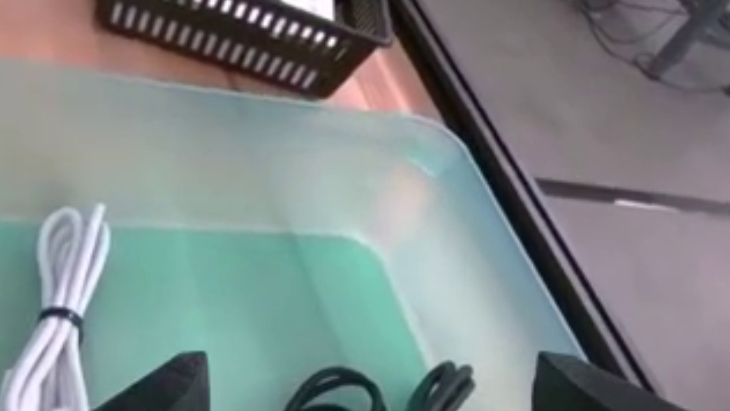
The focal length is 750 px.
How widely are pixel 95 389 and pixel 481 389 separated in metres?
0.151

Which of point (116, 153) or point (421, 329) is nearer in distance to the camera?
point (116, 153)

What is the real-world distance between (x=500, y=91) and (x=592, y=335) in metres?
2.221

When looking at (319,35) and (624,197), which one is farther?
(624,197)

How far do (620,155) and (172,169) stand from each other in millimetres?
2427

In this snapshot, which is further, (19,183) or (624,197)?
(624,197)

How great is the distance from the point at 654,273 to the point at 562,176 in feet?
1.259

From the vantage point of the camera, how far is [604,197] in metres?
2.295

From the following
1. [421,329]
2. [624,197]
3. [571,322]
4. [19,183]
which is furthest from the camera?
[624,197]

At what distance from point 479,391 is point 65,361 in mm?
163

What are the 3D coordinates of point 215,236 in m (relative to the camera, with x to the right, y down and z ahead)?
(-0.063, 0.013, 0.316)

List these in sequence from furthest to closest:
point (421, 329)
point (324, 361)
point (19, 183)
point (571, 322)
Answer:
point (571, 322) > point (421, 329) > point (324, 361) > point (19, 183)

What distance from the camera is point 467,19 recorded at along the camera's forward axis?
2746mm

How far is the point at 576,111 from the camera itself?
262.6 cm

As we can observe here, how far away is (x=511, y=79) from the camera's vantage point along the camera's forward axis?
2585mm

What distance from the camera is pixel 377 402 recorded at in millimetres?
262

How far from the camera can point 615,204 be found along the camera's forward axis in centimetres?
230.4

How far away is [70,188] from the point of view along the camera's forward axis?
0.280 metres

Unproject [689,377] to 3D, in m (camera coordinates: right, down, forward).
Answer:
(0.802, 0.429, 1.894)

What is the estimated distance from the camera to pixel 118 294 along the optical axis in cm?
27.3

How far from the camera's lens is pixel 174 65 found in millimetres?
384

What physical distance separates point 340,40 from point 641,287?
6.125ft

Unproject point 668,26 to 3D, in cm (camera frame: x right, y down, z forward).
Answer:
(129.9, -76.2, 340.1)
